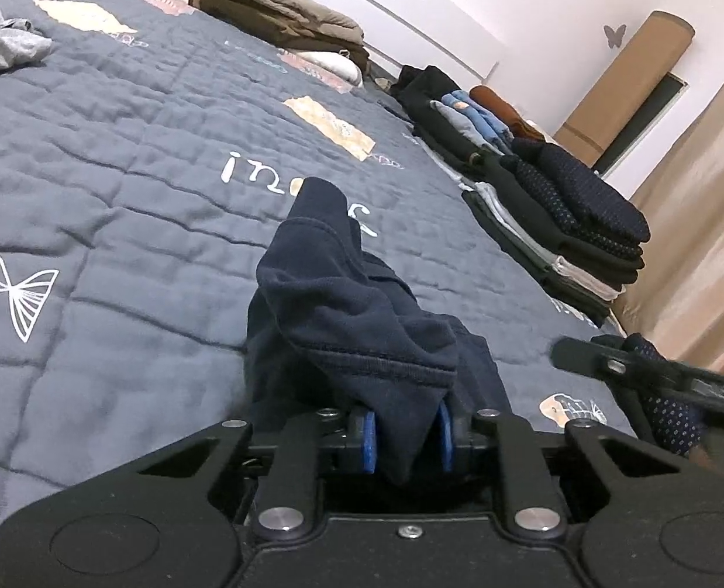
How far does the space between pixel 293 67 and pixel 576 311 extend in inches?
37.21

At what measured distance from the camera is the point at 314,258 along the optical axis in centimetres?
15.7

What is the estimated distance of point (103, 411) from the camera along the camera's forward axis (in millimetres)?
175

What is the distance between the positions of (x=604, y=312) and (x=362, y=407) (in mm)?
875

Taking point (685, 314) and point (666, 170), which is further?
point (666, 170)

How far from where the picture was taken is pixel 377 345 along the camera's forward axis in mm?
123

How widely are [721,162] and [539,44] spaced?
3.306ft

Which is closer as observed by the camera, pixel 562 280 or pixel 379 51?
pixel 562 280

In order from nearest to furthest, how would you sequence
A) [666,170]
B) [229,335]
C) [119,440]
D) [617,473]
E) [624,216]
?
1. [617,473]
2. [119,440]
3. [229,335]
4. [624,216]
5. [666,170]

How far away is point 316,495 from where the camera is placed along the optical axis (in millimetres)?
71

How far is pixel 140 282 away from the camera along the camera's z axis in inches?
9.80

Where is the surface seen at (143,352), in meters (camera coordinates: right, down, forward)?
(-0.119, 0.031, 0.215)

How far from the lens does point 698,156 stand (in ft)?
4.44

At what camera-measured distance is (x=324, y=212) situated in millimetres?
179

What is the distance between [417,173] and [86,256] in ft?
2.52

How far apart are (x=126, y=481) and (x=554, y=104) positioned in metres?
2.35

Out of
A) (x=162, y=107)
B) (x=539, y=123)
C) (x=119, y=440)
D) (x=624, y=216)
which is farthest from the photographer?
(x=539, y=123)

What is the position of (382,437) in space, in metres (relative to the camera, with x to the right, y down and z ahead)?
(0.005, 0.040, 0.119)

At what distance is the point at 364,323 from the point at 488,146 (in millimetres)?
1028

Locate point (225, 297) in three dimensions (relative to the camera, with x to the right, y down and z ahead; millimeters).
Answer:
(-93, 3, 288)

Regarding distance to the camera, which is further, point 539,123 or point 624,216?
point 539,123

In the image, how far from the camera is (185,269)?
0.28m

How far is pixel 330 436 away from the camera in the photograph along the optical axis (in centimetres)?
10.5
